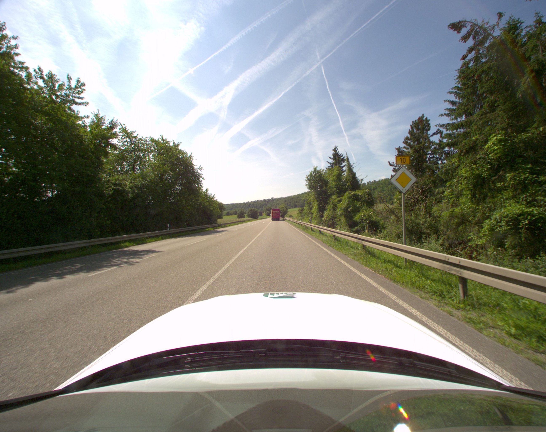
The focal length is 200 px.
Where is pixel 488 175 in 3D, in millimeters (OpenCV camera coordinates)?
(7468, -1352, 7210)

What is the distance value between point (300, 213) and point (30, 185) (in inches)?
2120

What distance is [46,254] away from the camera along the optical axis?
10.5 metres

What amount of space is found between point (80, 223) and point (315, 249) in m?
13.7

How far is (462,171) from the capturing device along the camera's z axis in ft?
24.9

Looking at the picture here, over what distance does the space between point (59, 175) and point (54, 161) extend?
764 millimetres

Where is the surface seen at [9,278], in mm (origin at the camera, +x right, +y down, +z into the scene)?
(-7882, 1853, 6022)

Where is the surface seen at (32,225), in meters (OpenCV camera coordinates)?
(-11.79, 0.51, 9.85)

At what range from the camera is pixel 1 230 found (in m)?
8.93

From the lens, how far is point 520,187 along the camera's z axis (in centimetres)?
657

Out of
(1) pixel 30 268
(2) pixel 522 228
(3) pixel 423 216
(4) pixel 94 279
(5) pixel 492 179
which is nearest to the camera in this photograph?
(4) pixel 94 279

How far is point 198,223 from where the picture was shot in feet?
113

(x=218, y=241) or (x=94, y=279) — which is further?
(x=218, y=241)

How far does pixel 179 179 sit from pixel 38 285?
24.2 m

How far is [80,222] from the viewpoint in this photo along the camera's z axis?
12126mm

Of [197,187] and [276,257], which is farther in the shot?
[197,187]

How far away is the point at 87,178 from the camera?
1190 centimetres

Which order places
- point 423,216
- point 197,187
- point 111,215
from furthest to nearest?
point 197,187
point 111,215
point 423,216

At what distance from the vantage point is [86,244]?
1079 centimetres

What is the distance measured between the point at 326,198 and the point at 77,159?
2727 cm

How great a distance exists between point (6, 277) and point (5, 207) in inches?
199

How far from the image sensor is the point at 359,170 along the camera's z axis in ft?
95.9

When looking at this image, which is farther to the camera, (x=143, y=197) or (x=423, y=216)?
(x=143, y=197)
